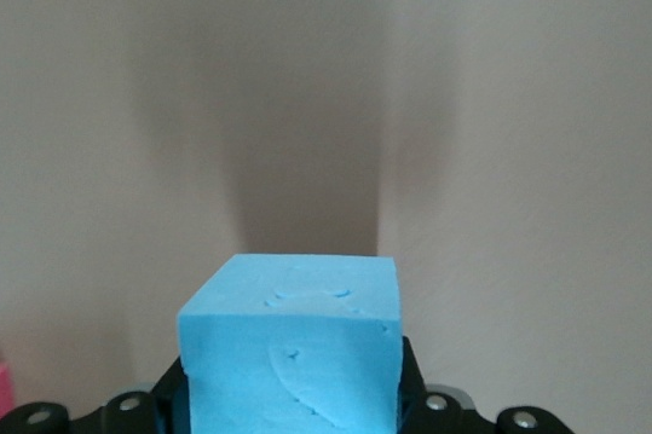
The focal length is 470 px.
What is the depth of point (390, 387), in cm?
12.2
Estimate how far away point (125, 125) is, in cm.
22.6
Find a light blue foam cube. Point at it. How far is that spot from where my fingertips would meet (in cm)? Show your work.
Where the fingertips would meet: pixel (299, 375), depth ~ 16.4 cm
Light blue foam cube: pixel (292, 347), depth ~ 12.2 cm
Forward = object depth - fingertip depth = 12.2 - 16.4 = -4.2 cm
Right of the fingertips ~ 0.1 cm
Down from the fingertips ~ -2.3 cm
Distance = sqrt(forward**2 + right**2 + down**2) = sqrt((-4.2)**2 + 0.1**2 + (-2.3)**2) = 4.8 cm
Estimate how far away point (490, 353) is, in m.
0.228
